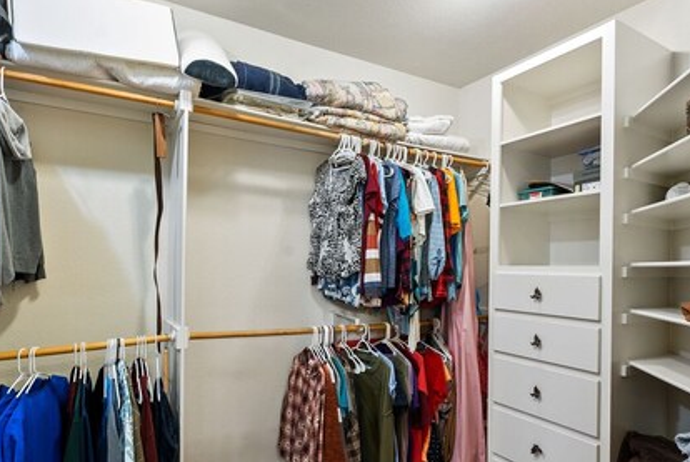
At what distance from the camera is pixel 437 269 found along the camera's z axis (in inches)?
80.8

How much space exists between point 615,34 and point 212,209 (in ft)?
5.89

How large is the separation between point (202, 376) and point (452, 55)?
2.29 metres

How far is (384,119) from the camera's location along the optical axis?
7.12ft

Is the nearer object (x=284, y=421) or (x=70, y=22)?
(x=70, y=22)

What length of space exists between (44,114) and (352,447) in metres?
1.95

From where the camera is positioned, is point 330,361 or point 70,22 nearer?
point 70,22

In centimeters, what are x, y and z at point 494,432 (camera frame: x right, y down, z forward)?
(72, 101, 196)

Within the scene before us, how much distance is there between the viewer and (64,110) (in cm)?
161

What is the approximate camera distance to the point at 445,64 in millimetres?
2642

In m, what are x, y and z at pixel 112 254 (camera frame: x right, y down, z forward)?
(-1.05, 0.11, 1.67)

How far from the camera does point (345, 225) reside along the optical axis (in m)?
1.94

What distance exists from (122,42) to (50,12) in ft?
0.80

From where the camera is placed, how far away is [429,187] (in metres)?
2.10

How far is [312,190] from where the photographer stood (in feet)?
7.36

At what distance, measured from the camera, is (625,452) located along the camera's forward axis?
155 centimetres

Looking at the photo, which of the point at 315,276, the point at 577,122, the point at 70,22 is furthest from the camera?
the point at 315,276

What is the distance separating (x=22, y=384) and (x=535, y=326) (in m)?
2.06

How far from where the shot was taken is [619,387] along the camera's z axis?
159cm

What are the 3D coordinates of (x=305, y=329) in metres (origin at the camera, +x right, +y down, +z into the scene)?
(-0.21, 0.50, 1.92)

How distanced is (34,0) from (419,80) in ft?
7.00

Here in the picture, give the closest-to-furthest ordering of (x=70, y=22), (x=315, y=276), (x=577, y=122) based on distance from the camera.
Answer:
(x=70, y=22), (x=577, y=122), (x=315, y=276)

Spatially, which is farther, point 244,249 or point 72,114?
point 244,249
